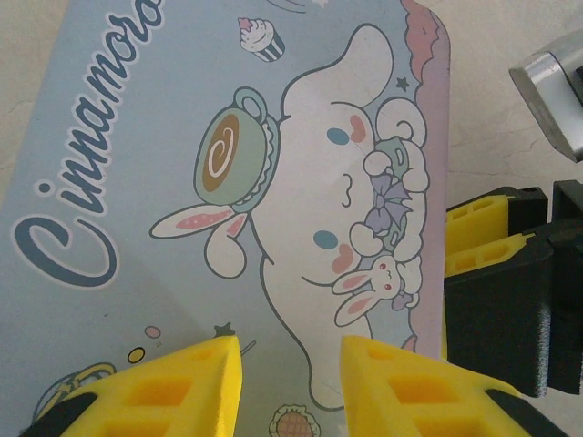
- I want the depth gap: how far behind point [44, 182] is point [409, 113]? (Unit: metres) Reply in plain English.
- 0.043 m more distance.
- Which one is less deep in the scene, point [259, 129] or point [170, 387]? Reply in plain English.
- It's point [170, 387].
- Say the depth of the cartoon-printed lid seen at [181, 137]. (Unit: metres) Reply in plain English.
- The camera is 0.097 m from the cartoon-printed lid seen at [181, 137].
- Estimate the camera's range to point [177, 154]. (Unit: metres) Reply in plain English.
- About 0.096 m from the camera.
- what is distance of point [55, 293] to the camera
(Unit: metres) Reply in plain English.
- Roughly 0.081 m from the viewpoint.
